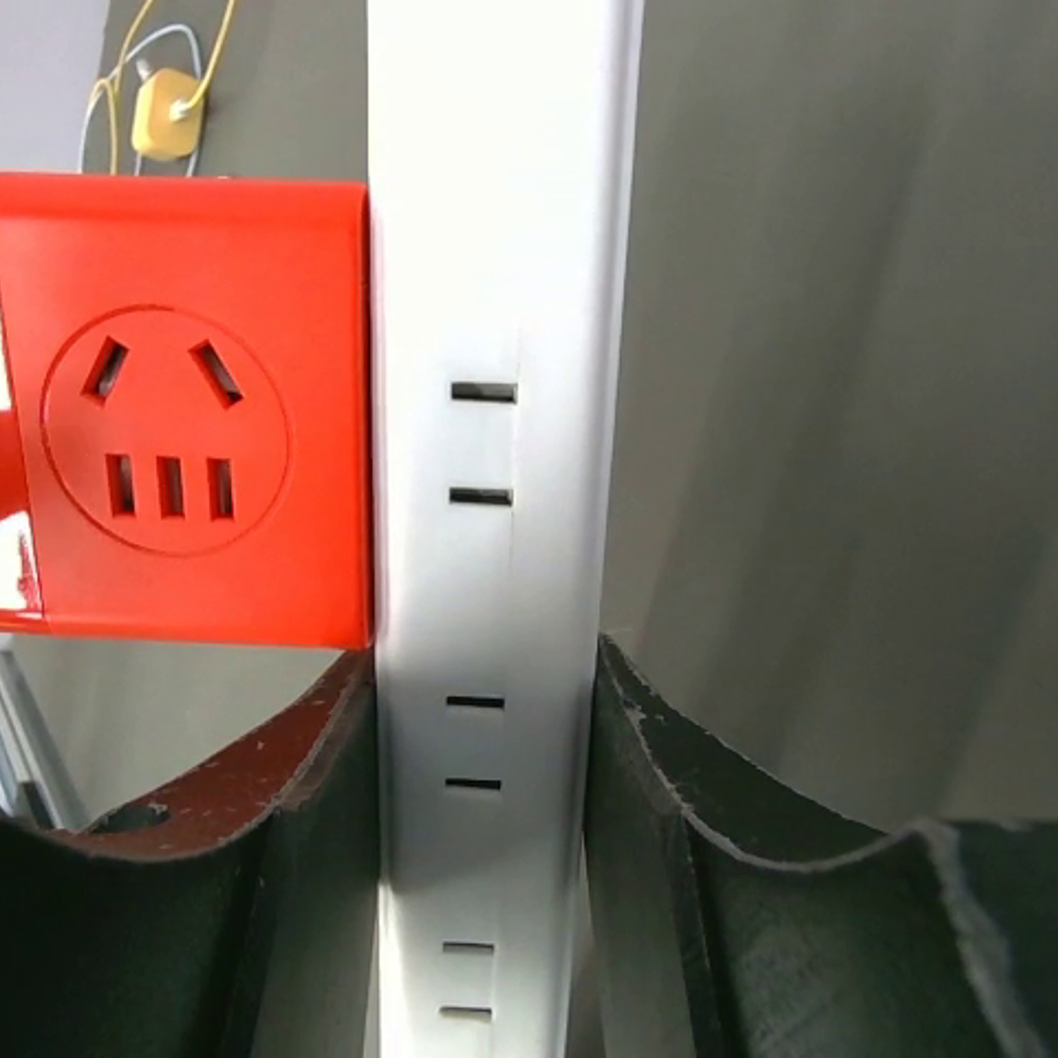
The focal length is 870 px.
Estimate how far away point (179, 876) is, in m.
0.049
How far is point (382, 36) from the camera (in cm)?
9.2
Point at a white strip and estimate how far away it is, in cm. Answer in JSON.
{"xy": [499, 331], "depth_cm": 10.0}
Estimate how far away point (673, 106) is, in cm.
23.2
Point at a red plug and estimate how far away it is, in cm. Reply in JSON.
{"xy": [159, 430], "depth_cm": 10.4}
